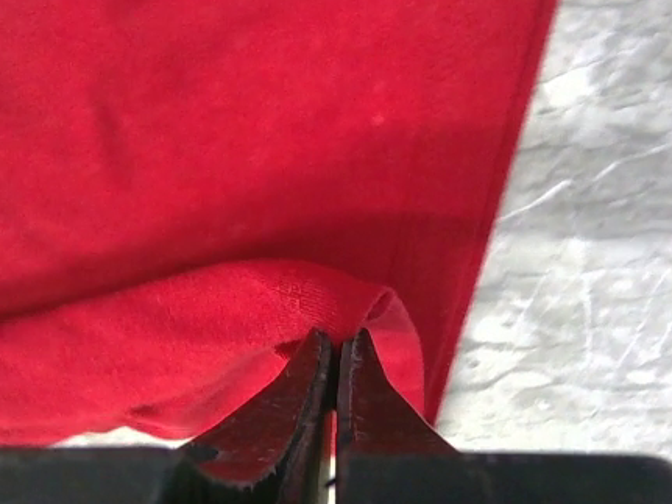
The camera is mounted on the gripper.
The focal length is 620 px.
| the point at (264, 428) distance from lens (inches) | 3.3 |
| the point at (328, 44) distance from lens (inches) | 7.0 |
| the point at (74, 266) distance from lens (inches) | 8.6 |
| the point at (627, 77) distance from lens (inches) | 6.8 |
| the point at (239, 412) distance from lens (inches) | 3.6 |
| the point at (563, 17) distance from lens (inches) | 6.7 |
